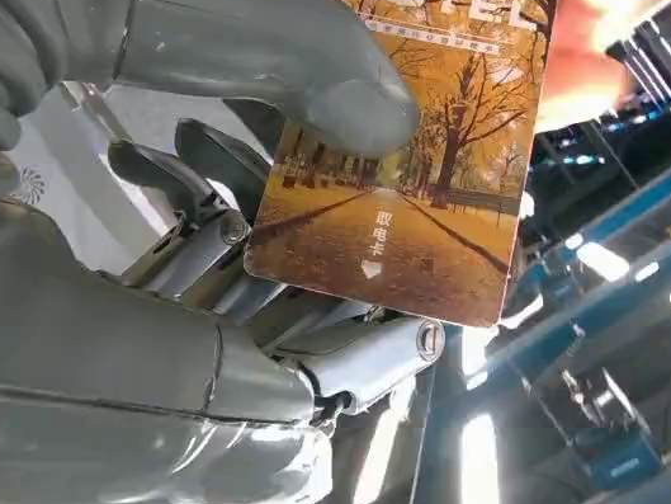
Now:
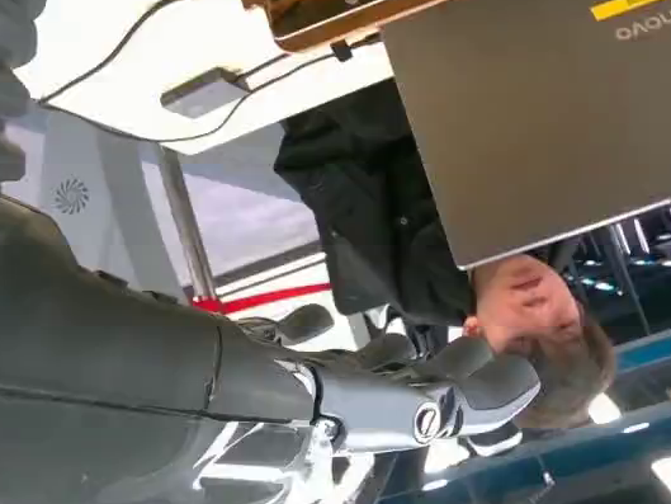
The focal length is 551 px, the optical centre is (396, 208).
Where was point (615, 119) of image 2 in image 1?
out of view
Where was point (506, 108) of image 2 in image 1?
out of view
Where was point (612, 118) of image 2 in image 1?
out of view
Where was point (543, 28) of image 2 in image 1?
out of view
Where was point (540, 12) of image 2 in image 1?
out of view
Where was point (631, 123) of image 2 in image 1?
out of view
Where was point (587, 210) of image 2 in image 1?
out of view
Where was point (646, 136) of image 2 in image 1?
out of view
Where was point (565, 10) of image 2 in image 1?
out of view
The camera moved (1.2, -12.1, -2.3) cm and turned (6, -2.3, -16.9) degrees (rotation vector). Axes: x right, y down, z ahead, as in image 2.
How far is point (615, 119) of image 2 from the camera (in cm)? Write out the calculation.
Same point in image 1: out of view, so can't triangulate
Depth by eye ≈ 34.3 cm
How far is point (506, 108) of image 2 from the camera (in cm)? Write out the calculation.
Same point in image 1: out of view, so can't triangulate
Depth by eye ≈ 36.7 cm
